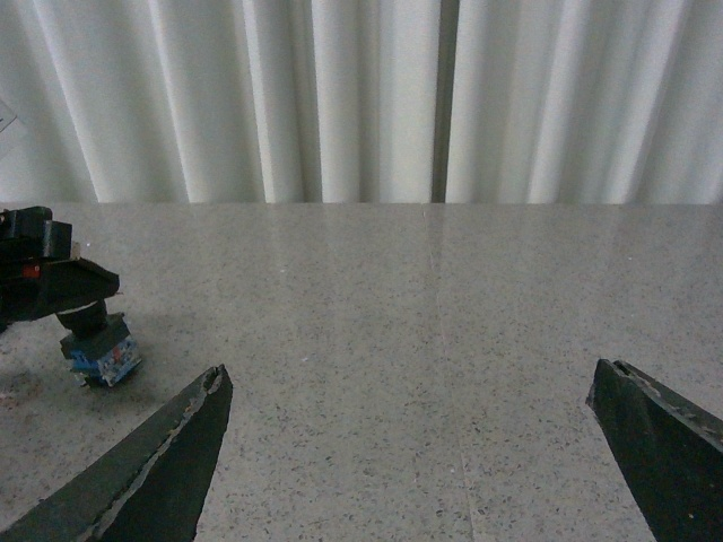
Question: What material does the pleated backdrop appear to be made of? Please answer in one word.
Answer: Fabric

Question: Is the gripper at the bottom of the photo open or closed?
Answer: Open

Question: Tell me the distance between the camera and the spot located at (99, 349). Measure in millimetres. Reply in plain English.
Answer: 290 mm, roughly.

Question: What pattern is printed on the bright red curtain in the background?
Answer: The curtain is plain and whitish-grey, not red.

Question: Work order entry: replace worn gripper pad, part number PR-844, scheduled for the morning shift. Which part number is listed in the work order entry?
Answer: PR-844

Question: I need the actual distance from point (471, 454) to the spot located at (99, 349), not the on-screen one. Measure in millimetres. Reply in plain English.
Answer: Close to 245 mm.

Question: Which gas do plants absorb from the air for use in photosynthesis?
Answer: Carbon dioxide

